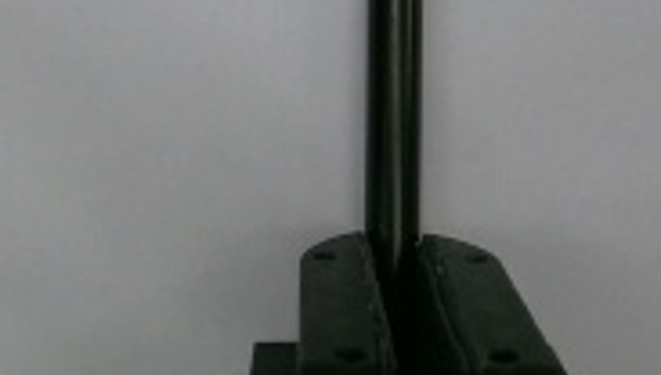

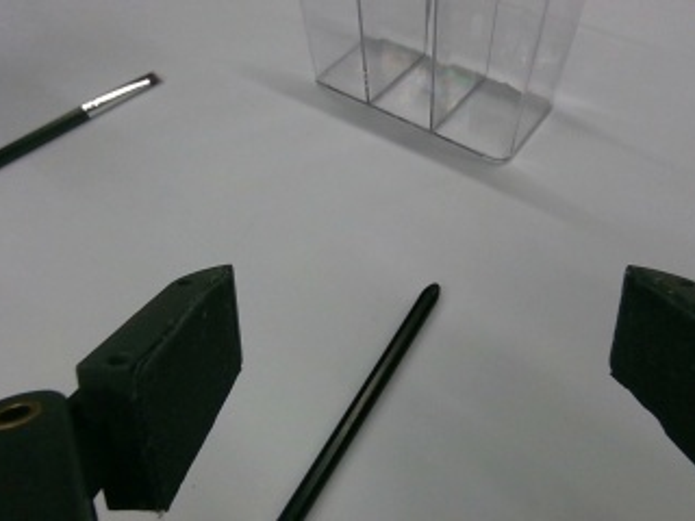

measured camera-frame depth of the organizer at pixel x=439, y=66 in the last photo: 20.7cm
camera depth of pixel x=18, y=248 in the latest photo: 23.2cm
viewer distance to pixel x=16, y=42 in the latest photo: 33.6cm
